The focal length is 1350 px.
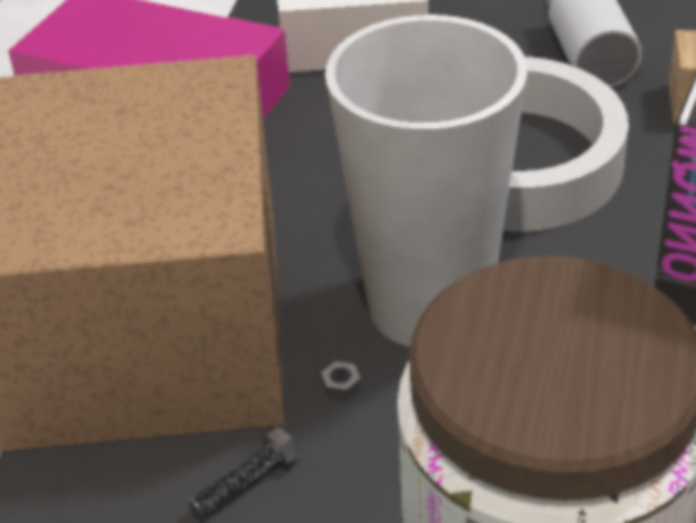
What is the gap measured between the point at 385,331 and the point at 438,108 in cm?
8.9

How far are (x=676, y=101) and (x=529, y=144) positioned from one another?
0.07m

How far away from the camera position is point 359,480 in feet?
1.56

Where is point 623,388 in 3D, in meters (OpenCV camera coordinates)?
(0.070, 0.032, 0.343)

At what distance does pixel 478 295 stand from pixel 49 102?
21.4cm

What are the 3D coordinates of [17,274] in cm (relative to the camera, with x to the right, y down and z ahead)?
(-10.7, 0.4, 43.8)

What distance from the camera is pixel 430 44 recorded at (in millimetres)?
494

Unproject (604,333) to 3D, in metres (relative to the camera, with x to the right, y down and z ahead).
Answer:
(0.068, 0.019, 0.357)

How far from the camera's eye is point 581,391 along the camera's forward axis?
34.2 cm

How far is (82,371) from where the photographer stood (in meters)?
0.47

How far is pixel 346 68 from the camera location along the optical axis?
48.0cm

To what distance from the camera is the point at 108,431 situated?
492 millimetres

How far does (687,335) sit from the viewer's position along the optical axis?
1.165ft

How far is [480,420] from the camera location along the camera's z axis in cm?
33.7

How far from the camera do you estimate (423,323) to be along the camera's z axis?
363 mm
